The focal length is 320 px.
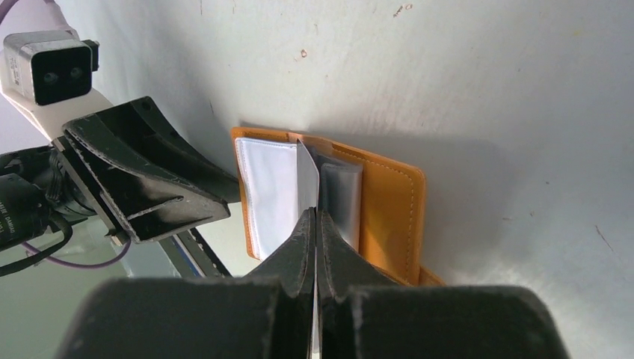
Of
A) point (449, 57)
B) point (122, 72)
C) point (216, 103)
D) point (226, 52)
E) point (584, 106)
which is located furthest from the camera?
point (122, 72)

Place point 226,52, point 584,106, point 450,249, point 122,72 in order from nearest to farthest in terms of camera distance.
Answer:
1. point 584,106
2. point 450,249
3. point 226,52
4. point 122,72

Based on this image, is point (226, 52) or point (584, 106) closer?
point (584, 106)

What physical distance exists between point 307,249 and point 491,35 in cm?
9.0

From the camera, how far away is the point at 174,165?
25.4cm

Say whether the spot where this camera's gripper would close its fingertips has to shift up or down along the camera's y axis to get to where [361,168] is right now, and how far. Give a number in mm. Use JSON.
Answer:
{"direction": "up", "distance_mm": 22}

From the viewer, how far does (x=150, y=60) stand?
1.024 feet

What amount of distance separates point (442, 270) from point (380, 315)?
0.418 ft

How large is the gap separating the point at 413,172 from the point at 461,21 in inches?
2.33

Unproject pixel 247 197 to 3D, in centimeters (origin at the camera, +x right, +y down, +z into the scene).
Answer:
(-5.2, 1.3, 23.3)

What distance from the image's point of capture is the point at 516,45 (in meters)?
0.100

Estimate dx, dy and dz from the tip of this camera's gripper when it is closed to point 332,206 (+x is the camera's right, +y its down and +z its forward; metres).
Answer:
(0.008, -0.004, 0.012)

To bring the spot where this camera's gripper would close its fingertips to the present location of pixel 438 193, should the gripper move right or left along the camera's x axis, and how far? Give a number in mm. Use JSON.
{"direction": "right", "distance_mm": 51}

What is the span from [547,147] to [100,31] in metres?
0.487

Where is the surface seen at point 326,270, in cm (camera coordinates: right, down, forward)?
(0.2, 2.3, 8.1)

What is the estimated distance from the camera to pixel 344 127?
0.161m

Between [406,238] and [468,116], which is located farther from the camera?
[406,238]

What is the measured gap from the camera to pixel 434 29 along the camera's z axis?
0.116 metres

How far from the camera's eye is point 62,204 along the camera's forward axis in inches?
10.67

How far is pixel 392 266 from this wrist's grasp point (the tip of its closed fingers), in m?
0.046

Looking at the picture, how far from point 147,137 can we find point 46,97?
0.069m

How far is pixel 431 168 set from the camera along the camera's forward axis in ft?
0.439

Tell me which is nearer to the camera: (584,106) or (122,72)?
(584,106)

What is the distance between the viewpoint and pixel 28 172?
29.5 centimetres

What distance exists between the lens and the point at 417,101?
0.129m

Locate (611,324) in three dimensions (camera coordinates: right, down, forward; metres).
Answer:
(0.096, 0.048, 0.105)

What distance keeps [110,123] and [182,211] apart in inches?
3.39
